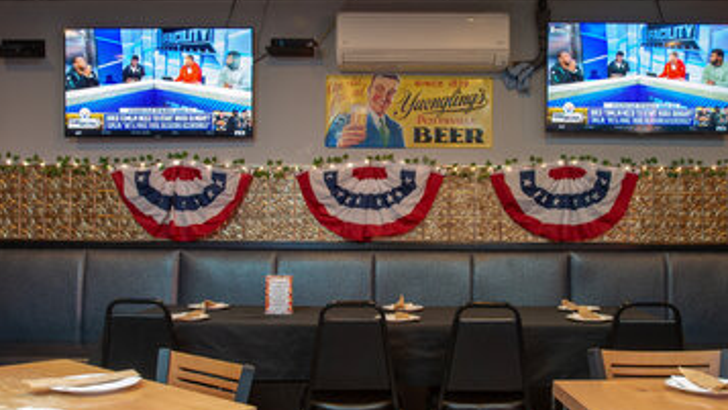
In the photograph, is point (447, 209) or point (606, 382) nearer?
point (606, 382)

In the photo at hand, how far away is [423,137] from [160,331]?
10.1ft

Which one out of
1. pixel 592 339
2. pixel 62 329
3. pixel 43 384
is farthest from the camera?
pixel 62 329

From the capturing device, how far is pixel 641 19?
5.76m

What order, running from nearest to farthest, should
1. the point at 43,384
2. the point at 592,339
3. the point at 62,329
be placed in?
the point at 43,384, the point at 592,339, the point at 62,329

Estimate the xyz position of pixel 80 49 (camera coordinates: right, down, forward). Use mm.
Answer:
(-2202, -1182, 5818)

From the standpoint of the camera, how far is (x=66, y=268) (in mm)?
5126

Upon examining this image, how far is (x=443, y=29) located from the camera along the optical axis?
558cm

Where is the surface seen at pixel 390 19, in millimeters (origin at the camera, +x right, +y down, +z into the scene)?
(213, -1397, 5638)

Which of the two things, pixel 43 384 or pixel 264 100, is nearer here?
pixel 43 384

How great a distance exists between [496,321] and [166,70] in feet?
12.1

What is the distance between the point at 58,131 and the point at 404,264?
120 inches

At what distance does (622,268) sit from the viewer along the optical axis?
199 inches

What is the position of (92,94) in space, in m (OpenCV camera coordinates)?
(-2.11, -0.83, 5.78)

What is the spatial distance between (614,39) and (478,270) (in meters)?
2.08

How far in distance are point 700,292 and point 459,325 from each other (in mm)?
2672

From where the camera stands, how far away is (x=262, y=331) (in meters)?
3.41

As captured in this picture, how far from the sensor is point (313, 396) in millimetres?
3287

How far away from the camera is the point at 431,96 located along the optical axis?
5.83m

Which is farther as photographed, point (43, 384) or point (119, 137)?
point (119, 137)

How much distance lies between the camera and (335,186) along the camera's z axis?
5.53 metres

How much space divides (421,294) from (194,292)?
1624mm

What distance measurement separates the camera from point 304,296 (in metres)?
5.11
